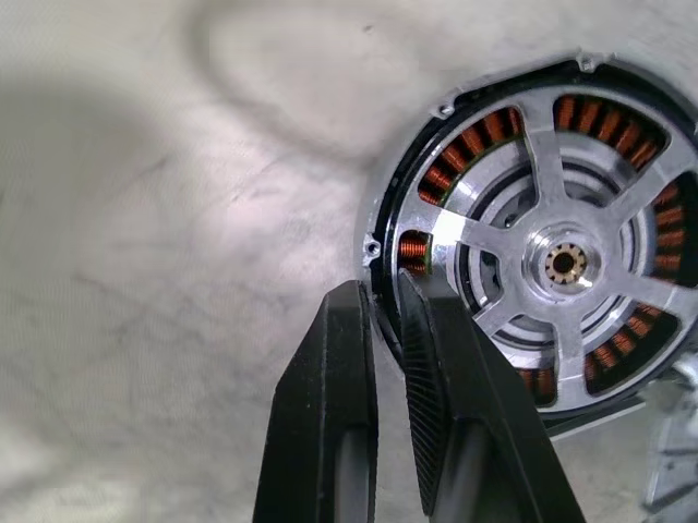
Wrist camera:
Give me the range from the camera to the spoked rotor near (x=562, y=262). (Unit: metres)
0.111 metres.
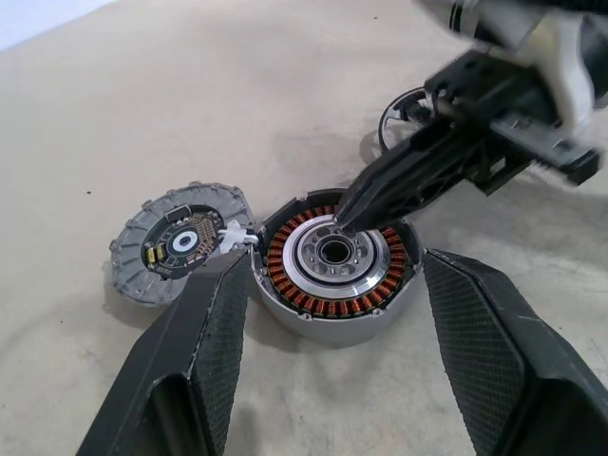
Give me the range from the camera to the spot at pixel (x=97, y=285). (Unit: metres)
0.237 metres.
